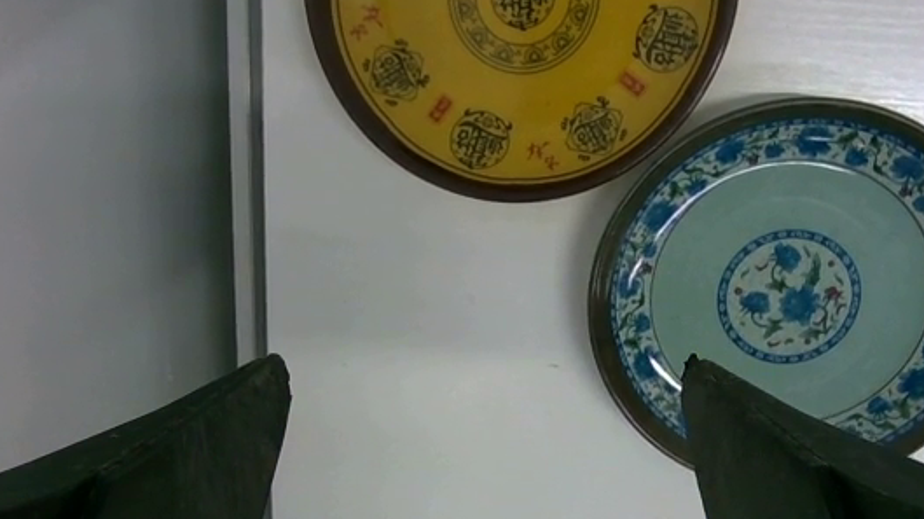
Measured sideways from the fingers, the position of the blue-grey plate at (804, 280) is 11.9 centimeters to the right.
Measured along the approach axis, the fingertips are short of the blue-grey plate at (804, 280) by 8.8 centimeters.
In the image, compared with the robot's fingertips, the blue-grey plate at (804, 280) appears higher.
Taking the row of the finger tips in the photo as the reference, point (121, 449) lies below it.
